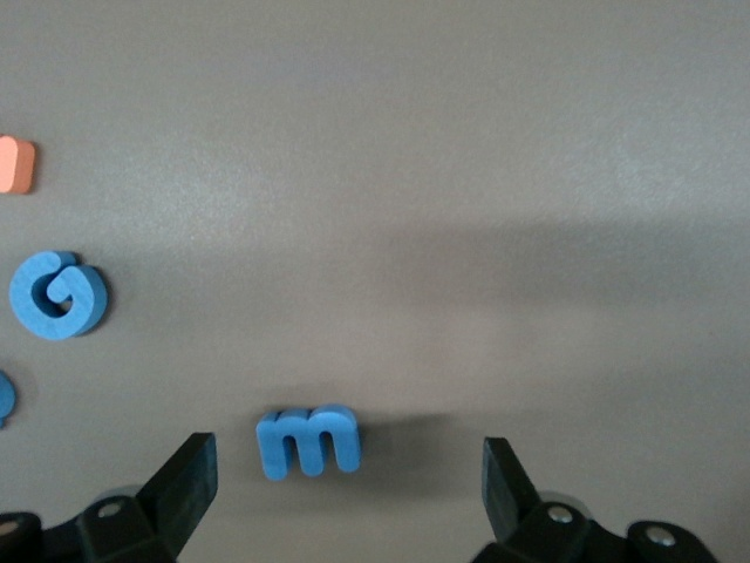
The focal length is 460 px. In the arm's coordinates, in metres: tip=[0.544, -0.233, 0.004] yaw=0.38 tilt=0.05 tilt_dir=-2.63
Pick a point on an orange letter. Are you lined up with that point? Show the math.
Orange letter: pixel (15, 164)
Spot straight below the gripper: (350, 455)
Gap right in the picture ≈ -0.116 m
Gap up in the picture ≈ 0.108 m
Picture right, in the arm's axes = (cos(yaw), sin(yaw)) = (cos(0.38), sin(0.38)) = (0.929, 0.371)
Picture up, in the arm's axes = (-sin(yaw), cos(yaw)) = (-0.371, 0.929)
Move = gap right × picture right + gap up × picture up = -0.116 × (0.929, 0.371) + 0.108 × (-0.371, 0.929) = (-0.148, 0.057) m
Goal = tip + move = (0.544, -0.233) + (-0.148, 0.057) = (0.396, -0.176) m
Length of the move = √((-0.148)² + 0.057²) = 0.159 m
Lined up (within 0.02 m)? 0.159 ≥ 0.02, so no
